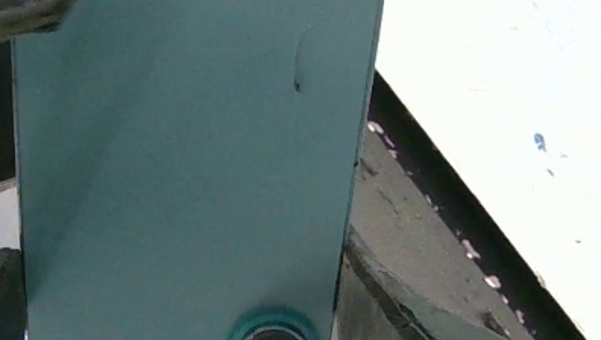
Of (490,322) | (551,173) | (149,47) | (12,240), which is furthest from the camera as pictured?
(12,240)

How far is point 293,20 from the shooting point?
0.407 feet

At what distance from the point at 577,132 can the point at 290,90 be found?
0.108 meters

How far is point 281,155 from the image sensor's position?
0.437 feet

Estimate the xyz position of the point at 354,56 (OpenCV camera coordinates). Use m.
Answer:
(0.010, -0.021, 0.128)

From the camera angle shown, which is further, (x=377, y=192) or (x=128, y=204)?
(x=377, y=192)

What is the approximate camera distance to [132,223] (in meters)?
0.134

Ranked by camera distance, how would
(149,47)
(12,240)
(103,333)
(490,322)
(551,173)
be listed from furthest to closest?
(12,240)
(490,322)
(551,173)
(103,333)
(149,47)

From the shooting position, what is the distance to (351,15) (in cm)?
12.5

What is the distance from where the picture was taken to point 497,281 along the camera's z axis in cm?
23.9

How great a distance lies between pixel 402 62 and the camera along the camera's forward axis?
0.737 ft

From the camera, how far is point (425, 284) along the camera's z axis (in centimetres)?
25.8

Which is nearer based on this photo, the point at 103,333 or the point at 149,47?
the point at 149,47

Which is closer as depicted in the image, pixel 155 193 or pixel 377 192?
pixel 155 193

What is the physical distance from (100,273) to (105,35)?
0.170 ft

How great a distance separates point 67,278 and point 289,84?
63mm

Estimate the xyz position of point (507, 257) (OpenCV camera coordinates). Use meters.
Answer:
(0.069, 0.030, 0.235)

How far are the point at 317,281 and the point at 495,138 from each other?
3.87 inches

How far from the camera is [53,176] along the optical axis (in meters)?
0.128

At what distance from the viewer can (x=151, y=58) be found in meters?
0.122

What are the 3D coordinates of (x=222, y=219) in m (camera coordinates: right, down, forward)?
(-0.017, 0.010, 0.137)

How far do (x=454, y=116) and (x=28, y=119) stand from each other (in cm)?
14.2

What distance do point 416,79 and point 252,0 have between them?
113 mm
